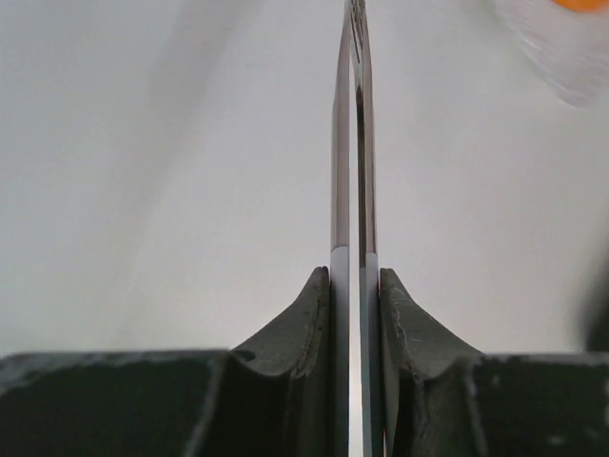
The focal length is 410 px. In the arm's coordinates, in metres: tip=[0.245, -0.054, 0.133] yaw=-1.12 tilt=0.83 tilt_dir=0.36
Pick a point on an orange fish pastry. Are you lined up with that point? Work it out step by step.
Orange fish pastry: pixel (582, 37)
Where the gripper would land if lowered straight down: (341, 245)
Gap right in the picture ≈ 0.162 m
Gap up in the picture ≈ 0.139 m
Picture right, in the arm's axes = (cos(yaw), sin(yaw)) = (cos(-1.12), sin(-1.12)) = (0.436, -0.900)
Picture up, in the arm's axes = (-sin(yaw), cos(yaw)) = (0.900, 0.436)
Move = gap right × picture right + gap up × picture up = 0.162 × (0.436, -0.900) + 0.139 × (0.900, 0.436) = (0.196, -0.085) m
Goal = tip + move = (0.245, -0.054) + (0.196, -0.085) = (0.441, -0.139) m
Distance to move = √(0.196² + (-0.085)²) = 0.214 m
Lined up (within 0.02 m)? 0.214 ≥ 0.02, so no
